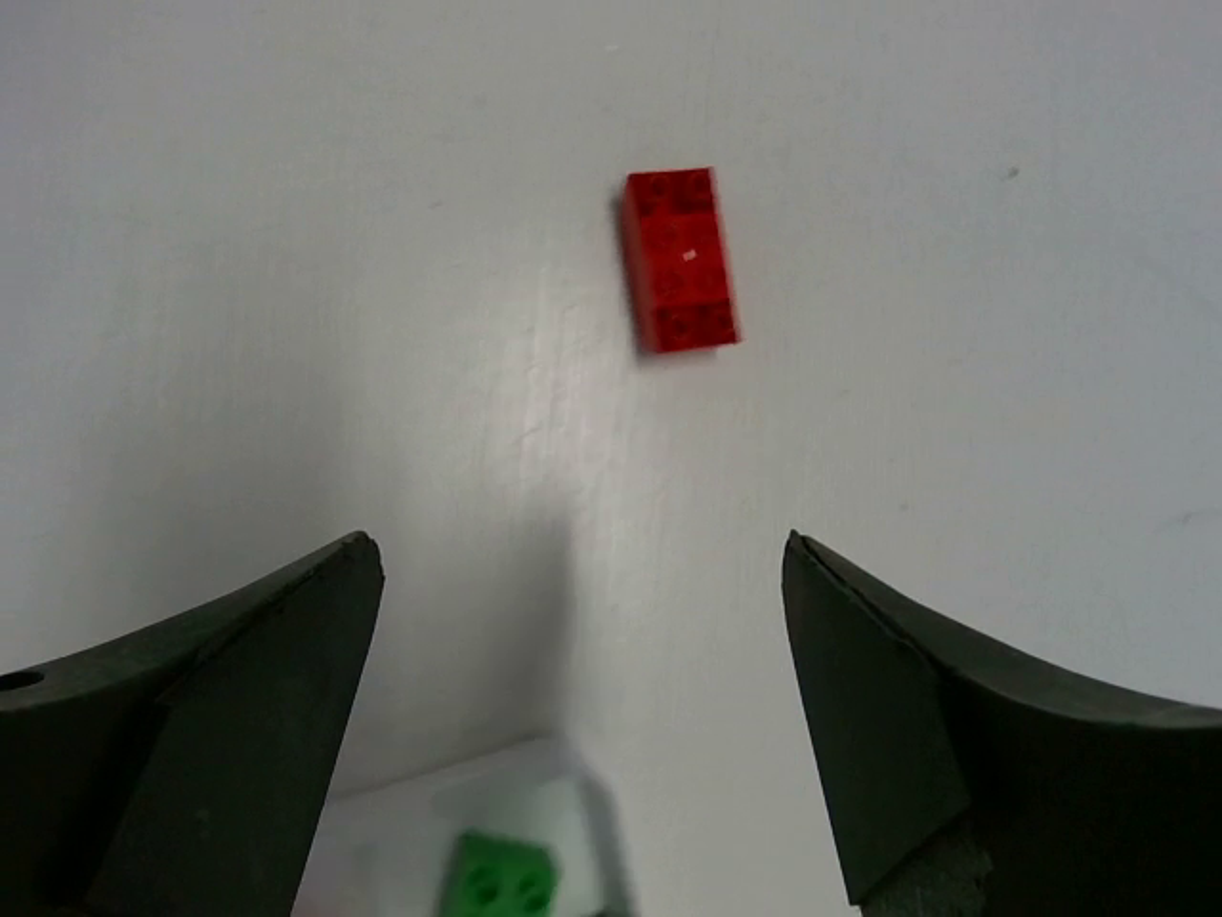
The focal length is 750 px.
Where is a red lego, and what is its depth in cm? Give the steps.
Location: (673, 234)
Opposite edges: (661, 173), (691, 348)
Size in pixels = √((691 − 661)² + (348 − 173)²) = 178 px
Actual size ≈ 6.2 cm
Distance = focal length × actual size ÷ size in pixels = 750 × 6.2 ÷ 178 = 26.1 cm
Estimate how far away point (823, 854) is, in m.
0.289
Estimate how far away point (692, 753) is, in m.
0.277
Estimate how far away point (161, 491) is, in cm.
23.7
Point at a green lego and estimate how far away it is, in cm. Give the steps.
Location: (503, 877)
Opposite edges: (449, 872), (554, 892)
Size in pixels = √((554 − 449)² + (892 − 872)²) = 107 px
Actual size ≈ 3.5 cm
Distance = focal length × actual size ÷ size in pixels = 750 × 3.5 ÷ 107 = 24.5 cm
